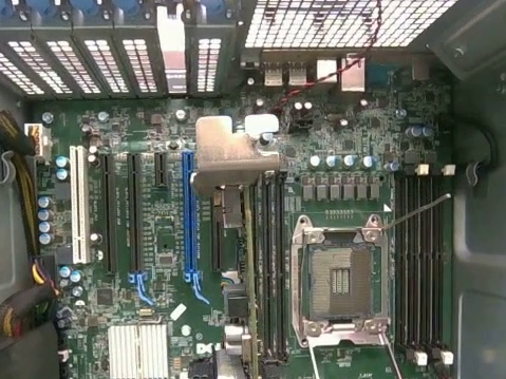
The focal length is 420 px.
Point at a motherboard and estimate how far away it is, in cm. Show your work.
Position in the image: (149, 250)
Opposite edges: (57, 265), (450, 245)
Apparent size = sqrt((450 - 57)^2 + (265 - 245)^2) = 394 px
Physical size: about 30.5 cm
Distance from the camera = focal length * physical size / apparent size = 420 * 30.5 / 394 = 32.5 cm
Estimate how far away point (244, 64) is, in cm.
29.1
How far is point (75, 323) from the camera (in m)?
0.317
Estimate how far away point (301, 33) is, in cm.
25.8
